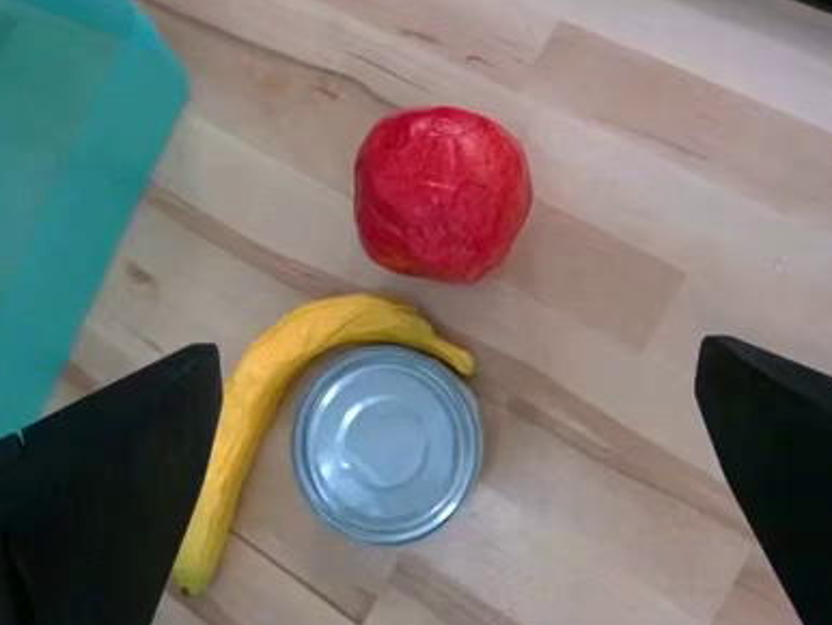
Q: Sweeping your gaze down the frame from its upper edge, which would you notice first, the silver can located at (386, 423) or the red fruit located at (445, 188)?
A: The red fruit.
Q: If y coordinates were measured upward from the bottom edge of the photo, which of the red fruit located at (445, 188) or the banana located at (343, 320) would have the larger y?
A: The red fruit.
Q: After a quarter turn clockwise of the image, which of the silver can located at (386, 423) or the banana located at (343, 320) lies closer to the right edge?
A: The banana.
